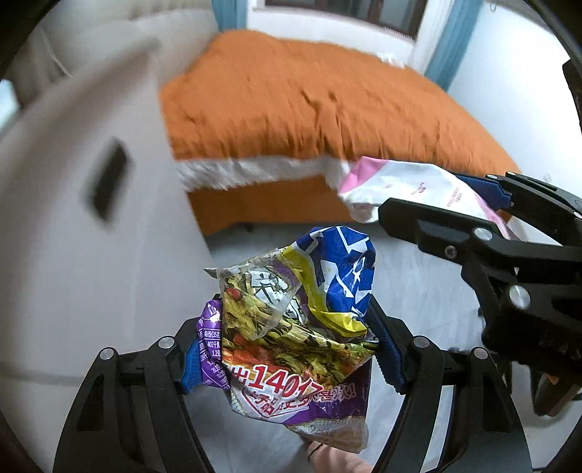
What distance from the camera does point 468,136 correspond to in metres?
0.73

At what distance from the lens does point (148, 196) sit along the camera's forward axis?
22.2 centimetres

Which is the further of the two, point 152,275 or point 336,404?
point 152,275

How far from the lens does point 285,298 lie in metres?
0.08

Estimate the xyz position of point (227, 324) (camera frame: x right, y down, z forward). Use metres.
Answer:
(-0.022, 0.028, 0.072)

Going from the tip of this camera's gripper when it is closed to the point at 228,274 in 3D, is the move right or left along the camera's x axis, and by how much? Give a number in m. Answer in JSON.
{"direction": "left", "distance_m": 0.024}

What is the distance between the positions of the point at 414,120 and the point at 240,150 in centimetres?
64.4

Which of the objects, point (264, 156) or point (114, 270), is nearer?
point (114, 270)

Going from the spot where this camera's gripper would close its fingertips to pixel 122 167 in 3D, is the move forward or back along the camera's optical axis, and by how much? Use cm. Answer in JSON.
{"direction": "forward", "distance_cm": 2.5}

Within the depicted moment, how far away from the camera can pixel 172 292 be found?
0.28 metres

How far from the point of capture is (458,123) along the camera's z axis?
793 mm

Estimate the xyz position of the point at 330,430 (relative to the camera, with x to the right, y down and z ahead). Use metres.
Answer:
(0.018, 0.084, 0.074)

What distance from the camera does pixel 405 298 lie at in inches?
33.87

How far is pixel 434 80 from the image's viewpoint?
151.9 centimetres

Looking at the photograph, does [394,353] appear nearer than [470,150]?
Yes

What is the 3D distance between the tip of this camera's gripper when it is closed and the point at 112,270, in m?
0.15

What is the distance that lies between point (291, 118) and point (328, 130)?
10.1cm

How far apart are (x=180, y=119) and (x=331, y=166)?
1.389ft

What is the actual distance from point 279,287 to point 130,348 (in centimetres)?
17.2

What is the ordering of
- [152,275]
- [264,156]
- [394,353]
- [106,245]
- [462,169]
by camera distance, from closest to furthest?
[394,353]
[106,245]
[152,275]
[264,156]
[462,169]

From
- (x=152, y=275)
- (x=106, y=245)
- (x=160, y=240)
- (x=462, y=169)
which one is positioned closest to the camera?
(x=106, y=245)

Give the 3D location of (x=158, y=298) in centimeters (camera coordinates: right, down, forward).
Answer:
(-16.2, 6.6, 23.3)

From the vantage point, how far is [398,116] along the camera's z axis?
2.107ft

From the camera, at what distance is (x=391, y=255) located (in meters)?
0.96

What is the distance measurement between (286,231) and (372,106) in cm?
61.6

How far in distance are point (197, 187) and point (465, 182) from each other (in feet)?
1.86

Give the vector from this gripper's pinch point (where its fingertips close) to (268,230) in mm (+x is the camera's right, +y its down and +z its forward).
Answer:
(-93, -96, 822)
